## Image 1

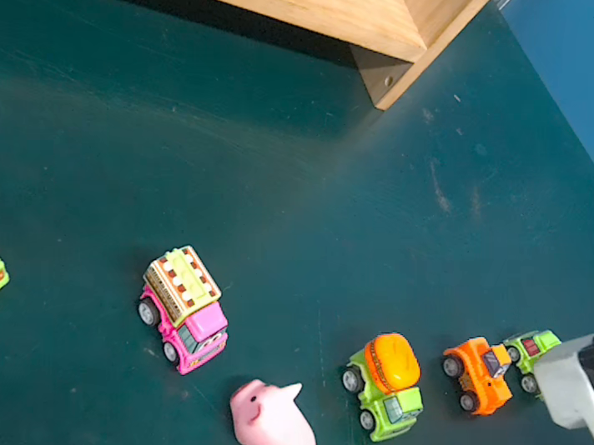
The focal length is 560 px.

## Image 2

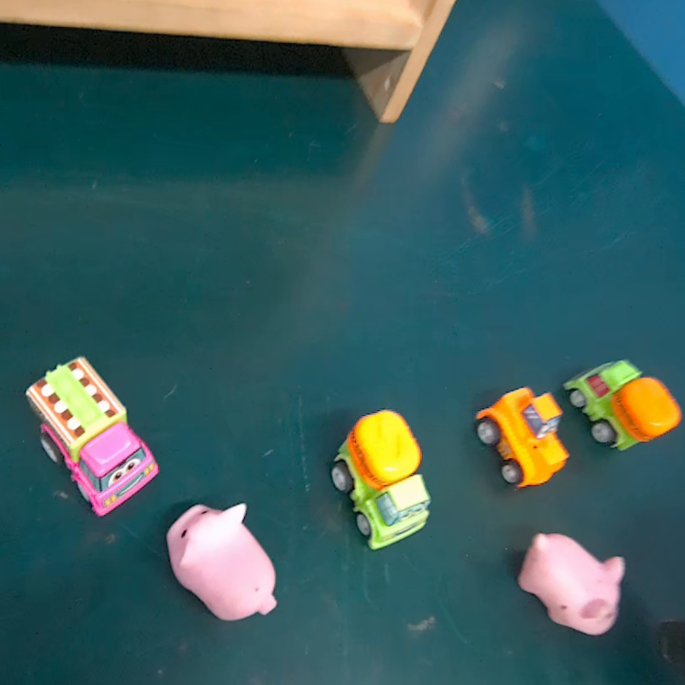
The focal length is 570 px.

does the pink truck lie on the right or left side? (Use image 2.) left
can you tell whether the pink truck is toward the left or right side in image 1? left
